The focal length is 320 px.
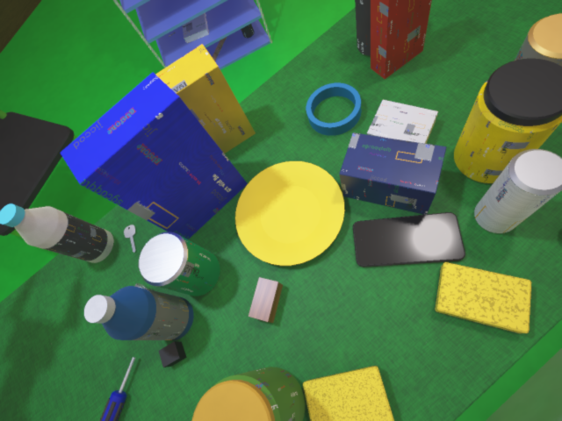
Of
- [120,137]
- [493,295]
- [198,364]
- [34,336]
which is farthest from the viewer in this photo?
[34,336]

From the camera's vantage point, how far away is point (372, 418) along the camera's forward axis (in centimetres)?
37.3

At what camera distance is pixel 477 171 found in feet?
1.458

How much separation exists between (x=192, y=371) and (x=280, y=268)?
19.6 cm

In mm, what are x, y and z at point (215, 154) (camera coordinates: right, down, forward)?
(-94, -80, 465)

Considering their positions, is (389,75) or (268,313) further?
(389,75)

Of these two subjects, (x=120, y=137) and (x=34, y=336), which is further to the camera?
(x=34, y=336)

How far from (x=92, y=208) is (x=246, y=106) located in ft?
4.396

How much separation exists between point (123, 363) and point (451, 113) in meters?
0.653

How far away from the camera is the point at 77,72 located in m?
2.088

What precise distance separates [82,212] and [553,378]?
76.39 inches

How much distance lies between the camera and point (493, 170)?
0.427m

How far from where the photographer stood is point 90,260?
1.873 feet

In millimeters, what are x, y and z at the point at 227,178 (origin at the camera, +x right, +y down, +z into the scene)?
(-85, -52, 519)

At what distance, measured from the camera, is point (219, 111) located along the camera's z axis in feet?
1.710

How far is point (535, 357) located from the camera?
0.963 metres

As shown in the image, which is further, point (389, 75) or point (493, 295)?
point (389, 75)

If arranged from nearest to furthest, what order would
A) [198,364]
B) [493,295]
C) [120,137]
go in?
[120,137]
[493,295]
[198,364]

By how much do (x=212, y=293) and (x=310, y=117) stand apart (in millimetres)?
335

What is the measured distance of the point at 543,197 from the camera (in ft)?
1.067

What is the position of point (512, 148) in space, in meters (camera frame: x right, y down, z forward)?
(0.270, -0.072, 0.377)

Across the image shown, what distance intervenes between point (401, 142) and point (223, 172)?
0.863ft

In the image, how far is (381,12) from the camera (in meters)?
0.470
